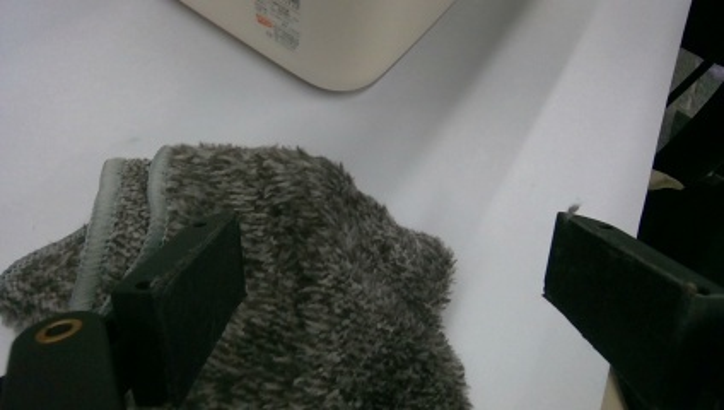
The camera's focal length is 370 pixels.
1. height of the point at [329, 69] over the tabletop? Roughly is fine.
0.03 meters
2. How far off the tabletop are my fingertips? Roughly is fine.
0.07 meters
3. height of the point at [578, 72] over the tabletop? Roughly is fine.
0.00 meters
